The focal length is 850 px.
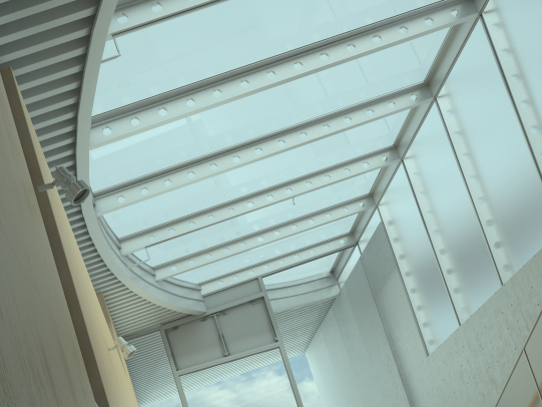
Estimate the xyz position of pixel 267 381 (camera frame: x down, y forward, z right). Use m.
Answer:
(3.12, 15.13, -0.04)

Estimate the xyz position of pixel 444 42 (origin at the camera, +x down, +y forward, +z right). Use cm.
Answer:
(-175, 1085, 198)

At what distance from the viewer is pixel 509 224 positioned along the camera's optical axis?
10247mm

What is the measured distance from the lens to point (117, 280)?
485 inches

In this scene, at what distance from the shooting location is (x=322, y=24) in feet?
30.8

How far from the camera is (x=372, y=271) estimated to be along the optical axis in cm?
1569

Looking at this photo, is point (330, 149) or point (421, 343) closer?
point (330, 149)

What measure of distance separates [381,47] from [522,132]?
173cm

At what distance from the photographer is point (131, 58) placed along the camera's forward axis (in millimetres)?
8504

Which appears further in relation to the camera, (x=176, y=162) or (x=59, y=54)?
(x=176, y=162)

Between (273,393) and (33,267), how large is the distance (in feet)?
42.9

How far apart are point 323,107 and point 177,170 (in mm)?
1921

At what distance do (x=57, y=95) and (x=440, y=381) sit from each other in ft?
26.6

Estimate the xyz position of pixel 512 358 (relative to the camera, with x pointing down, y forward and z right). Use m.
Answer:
(1.90, 10.69, 3.03)

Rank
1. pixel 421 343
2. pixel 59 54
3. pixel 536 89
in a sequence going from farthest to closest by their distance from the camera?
pixel 421 343, pixel 536 89, pixel 59 54

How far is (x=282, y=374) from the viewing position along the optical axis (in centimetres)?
1520

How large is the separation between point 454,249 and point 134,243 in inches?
175

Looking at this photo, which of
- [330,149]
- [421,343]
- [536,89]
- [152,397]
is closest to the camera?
[536,89]

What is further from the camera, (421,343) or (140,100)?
(421,343)

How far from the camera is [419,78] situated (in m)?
11.5

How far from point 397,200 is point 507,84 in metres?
4.22

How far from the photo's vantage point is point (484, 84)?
33.7 feet

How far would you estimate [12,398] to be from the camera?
126 centimetres
